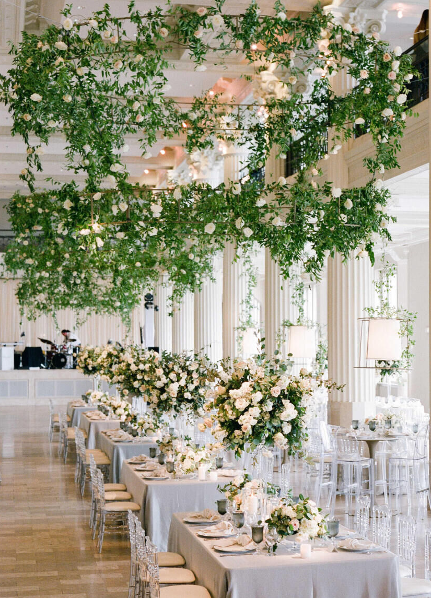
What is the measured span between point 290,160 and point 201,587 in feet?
31.1

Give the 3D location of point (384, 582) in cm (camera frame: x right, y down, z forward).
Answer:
(96, 161, 438)

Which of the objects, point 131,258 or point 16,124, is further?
point 131,258

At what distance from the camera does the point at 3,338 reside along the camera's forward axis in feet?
91.8

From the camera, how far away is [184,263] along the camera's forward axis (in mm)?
8767

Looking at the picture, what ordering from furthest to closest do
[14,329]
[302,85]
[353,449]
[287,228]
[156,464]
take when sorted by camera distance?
[14,329] → [302,85] → [353,449] → [156,464] → [287,228]

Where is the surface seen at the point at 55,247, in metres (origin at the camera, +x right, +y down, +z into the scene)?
(-2.31, -0.74, 11.15)

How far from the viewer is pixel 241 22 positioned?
599 centimetres

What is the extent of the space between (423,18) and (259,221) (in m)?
4.97

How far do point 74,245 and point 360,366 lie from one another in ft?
12.7

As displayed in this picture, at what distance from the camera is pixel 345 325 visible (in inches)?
408

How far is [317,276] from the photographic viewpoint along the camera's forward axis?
6091 mm

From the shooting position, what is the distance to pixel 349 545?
178 inches

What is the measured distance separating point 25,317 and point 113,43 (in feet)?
74.6

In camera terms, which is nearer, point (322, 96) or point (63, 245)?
point (322, 96)

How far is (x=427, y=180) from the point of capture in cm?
1277

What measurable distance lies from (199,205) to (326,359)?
1053 centimetres

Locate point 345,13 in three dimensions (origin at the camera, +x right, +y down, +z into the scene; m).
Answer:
(1.69, -3.72, 10.07)

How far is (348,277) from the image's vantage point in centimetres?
1031

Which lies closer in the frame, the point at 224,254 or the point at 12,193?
the point at 224,254

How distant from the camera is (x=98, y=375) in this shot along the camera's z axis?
45.2 feet

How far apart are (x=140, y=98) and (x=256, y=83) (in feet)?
22.6

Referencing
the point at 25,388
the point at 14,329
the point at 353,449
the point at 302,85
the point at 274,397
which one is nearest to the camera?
the point at 274,397
